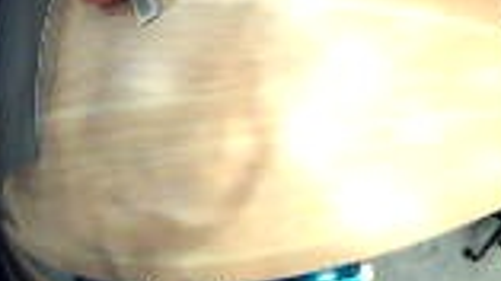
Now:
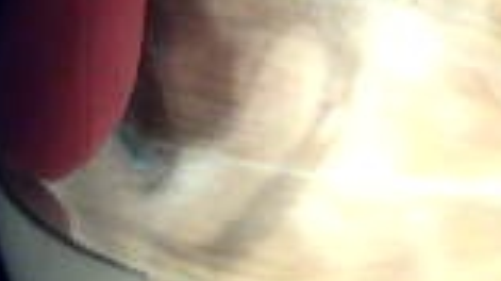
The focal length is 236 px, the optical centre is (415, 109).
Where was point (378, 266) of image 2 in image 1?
[268, 60]
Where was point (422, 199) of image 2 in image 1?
[287, 6]
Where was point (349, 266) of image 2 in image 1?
[247, 60]
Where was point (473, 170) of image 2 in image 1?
out of view
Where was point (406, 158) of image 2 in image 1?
out of view
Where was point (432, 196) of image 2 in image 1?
[293, 4]
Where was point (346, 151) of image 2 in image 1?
out of view
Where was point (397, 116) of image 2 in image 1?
out of view
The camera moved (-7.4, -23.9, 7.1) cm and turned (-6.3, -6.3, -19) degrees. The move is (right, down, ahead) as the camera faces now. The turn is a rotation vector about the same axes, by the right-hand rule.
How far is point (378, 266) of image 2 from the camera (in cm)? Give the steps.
Same point in image 1: (268, 60)
Lens distortion: too large to triangulate
Depth: about 15.8 cm
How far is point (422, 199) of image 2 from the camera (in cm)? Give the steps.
Same point in image 1: (287, 6)
Lens distortion: too large to triangulate
Depth: about 15.7 cm
